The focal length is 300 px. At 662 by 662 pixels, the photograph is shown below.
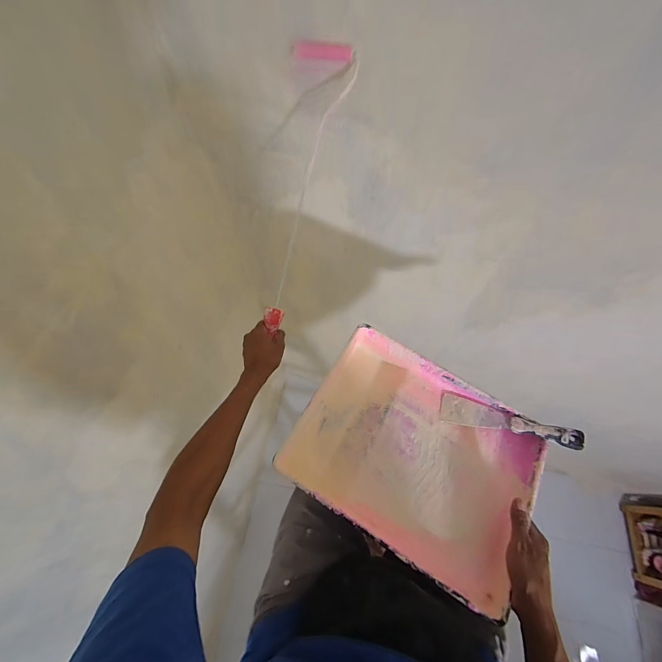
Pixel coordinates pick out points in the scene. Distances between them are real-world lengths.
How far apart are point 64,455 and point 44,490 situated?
58mm

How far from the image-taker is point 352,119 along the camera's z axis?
1.975ft

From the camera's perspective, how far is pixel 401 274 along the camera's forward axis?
981 millimetres

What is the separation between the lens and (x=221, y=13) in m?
0.53

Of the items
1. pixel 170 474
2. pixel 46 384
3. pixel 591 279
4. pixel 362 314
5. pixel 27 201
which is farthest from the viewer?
pixel 362 314

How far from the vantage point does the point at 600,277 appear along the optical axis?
27.56 inches

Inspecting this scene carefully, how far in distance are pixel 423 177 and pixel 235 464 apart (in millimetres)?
1629

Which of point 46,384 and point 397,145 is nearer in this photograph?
point 46,384

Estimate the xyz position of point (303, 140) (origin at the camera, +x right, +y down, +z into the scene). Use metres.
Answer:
(-0.062, -0.428, 0.682)

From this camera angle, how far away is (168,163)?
0.70 m

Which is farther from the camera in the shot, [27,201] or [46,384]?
[46,384]

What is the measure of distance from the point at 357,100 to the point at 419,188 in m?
0.22

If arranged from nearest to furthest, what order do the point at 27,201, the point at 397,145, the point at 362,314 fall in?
the point at 27,201, the point at 397,145, the point at 362,314

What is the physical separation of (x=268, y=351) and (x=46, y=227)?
1.240ft

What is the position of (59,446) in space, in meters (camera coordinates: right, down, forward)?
(-0.494, 0.210, 0.552)

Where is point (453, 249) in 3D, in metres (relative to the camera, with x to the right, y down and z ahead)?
(0.323, -0.215, 0.800)

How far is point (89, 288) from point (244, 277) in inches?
25.81

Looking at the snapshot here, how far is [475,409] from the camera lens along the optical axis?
0.52 meters

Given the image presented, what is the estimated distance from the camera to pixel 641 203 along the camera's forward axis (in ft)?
1.87

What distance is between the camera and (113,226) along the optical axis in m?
0.59

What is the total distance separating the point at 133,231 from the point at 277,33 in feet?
1.52

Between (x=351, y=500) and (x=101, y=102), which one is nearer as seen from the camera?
(x=351, y=500)

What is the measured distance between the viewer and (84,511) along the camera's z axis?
63.6 cm
